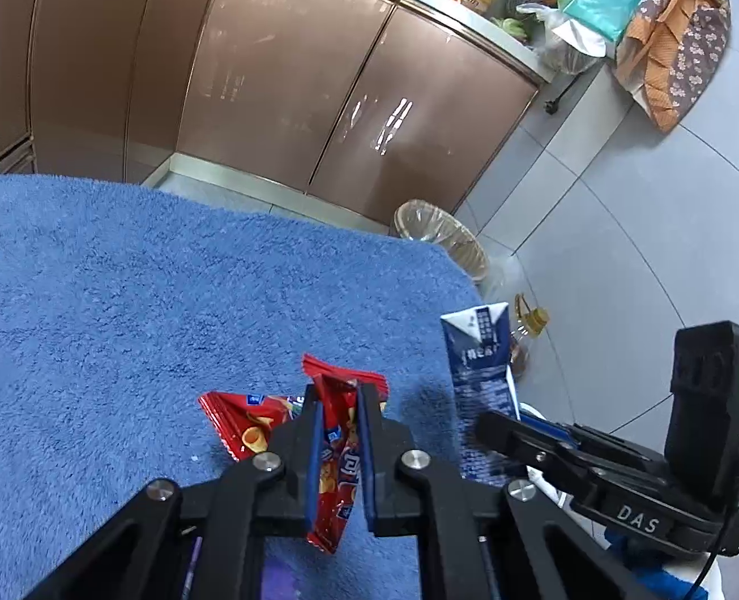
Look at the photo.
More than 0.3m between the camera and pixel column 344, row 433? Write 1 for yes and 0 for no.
0
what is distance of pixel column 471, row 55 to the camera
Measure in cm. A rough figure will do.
It's roughly 72cm from the lens.
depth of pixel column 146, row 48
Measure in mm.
Depth: 457mm.
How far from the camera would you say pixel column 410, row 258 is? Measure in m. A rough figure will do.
Somewhere near 0.35m.
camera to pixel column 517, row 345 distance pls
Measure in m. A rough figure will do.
Somewhere near 0.75m.
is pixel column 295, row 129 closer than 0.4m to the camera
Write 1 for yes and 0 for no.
0
